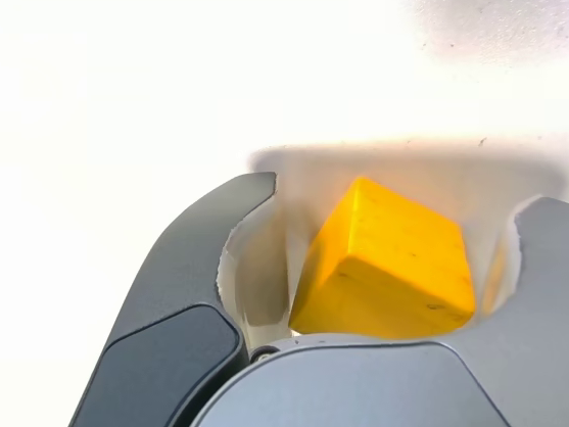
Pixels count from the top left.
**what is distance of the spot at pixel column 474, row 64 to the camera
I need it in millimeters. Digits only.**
102

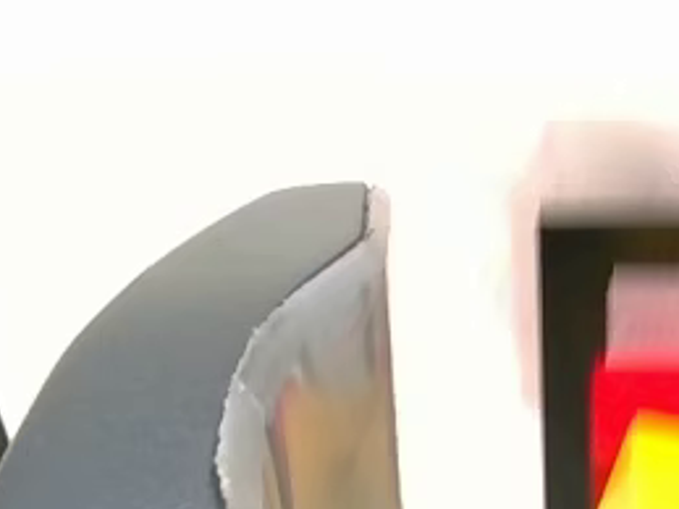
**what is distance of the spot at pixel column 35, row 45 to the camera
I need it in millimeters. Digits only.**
264

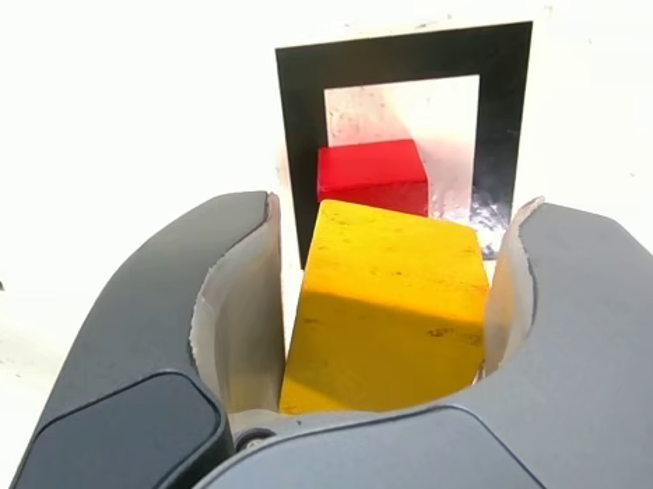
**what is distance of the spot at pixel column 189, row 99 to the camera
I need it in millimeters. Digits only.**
224

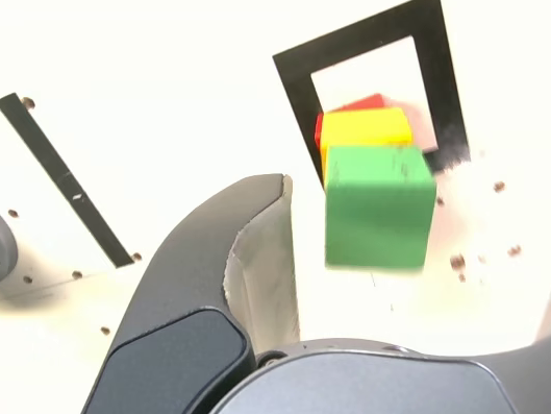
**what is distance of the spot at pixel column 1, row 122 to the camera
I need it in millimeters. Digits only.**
290

